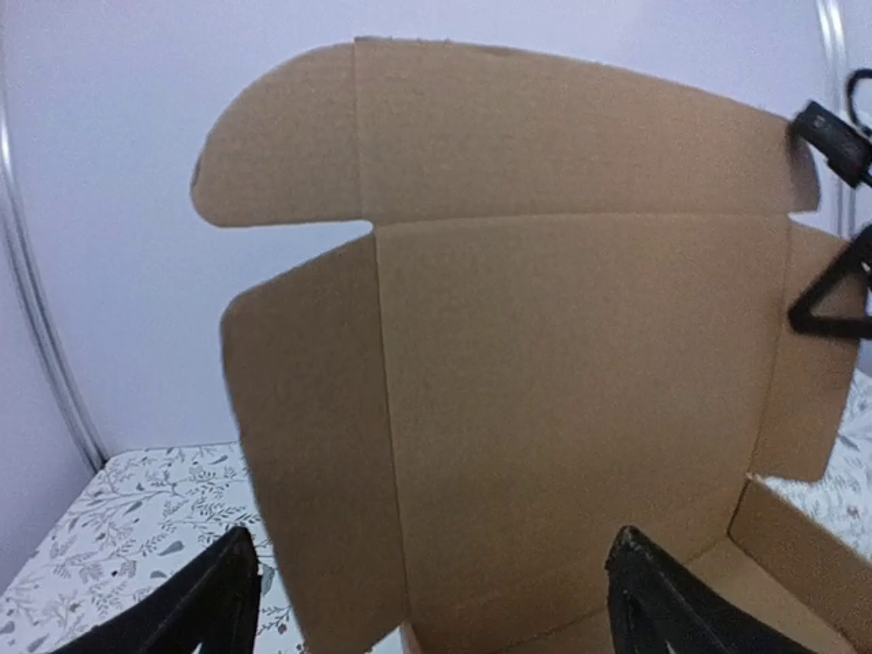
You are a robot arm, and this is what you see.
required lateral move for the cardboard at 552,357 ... right
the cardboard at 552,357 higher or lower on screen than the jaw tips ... higher
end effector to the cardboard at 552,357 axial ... 9.3cm
